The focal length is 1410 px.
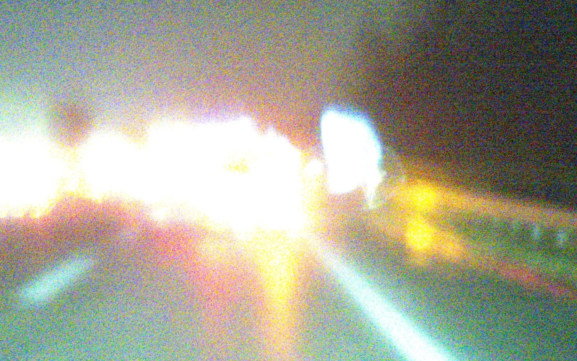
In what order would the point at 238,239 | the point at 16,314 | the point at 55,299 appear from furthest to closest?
1. the point at 238,239
2. the point at 55,299
3. the point at 16,314

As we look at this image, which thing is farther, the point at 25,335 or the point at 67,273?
the point at 67,273

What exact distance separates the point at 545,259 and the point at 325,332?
9.69 m

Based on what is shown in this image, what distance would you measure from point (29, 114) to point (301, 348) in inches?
1549

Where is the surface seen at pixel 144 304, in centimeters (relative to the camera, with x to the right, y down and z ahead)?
(-156, 132, 1516)

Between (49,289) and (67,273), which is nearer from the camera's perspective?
(49,289)

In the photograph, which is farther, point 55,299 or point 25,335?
point 55,299

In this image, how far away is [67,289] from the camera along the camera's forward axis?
55.4 ft

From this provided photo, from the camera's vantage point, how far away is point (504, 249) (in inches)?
969

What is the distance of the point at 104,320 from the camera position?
13389 millimetres

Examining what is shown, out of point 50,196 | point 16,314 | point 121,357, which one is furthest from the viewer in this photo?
point 50,196

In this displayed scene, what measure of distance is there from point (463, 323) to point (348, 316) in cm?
117

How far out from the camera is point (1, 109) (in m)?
49.5

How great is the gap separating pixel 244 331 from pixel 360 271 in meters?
7.36

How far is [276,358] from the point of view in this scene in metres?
11.0

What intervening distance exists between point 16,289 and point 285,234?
10744 mm

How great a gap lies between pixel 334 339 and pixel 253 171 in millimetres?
14743

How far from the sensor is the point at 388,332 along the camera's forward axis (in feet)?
42.2

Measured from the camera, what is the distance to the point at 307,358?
1093 cm

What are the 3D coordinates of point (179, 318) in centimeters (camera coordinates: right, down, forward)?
(-104, 131, 1340)

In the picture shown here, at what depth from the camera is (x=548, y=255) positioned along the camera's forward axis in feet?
71.0

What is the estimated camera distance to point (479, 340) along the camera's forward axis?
39.6ft

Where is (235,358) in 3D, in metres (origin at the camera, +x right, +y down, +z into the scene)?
(-0.42, 1.37, 10.93)
